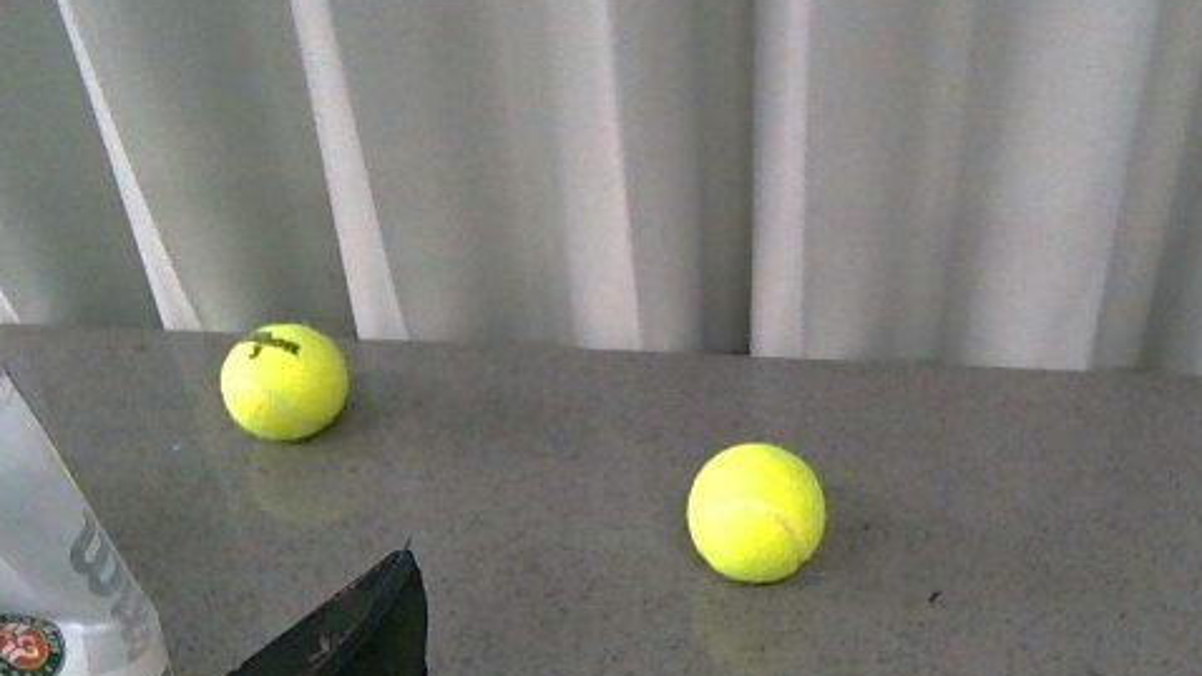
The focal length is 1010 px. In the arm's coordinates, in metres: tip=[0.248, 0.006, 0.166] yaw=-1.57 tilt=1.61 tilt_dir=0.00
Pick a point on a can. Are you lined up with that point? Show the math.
Can: pixel (28, 626)
Spot straight below the gripper: below the picture
Offset right in the picture ≈ -0.212 m
Offset up in the picture ≈ 0.132 m
Picture right, in the arm's axes = (cos(yaw), sin(yaw)) = (cos(-1.57), sin(-1.57)) = (0.001, -1.000)
Picture up, in the arm's axes = (-sin(yaw), cos(yaw)) = (1.000, 0.001)
Move = offset right · picture right + offset up · picture up = -0.212 · (0.001, -1.000) + 0.132 · (1.000, 0.001) = (0.132, 0.212) m
Goal = tip + move = (0.248, 0.006) + (0.132, 0.212) = (0.380, 0.218) m
Distance to move = √(0.132² + 0.212²) = 0.250 m
Lined up (within 0.02 m)? 0.250 ≥ 0.02, so no
